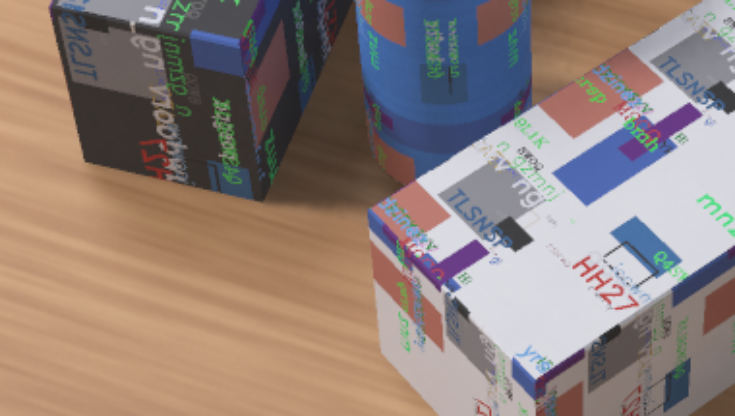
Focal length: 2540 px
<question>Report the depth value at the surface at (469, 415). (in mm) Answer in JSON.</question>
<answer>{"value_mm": 733}</answer>
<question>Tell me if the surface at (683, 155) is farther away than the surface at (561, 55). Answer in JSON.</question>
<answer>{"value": false}</answer>
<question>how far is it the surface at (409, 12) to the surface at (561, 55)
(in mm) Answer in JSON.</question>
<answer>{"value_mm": 117}</answer>
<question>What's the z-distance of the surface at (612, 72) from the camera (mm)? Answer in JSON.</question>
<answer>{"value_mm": 739}</answer>
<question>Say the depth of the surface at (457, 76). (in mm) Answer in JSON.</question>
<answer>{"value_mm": 756}</answer>
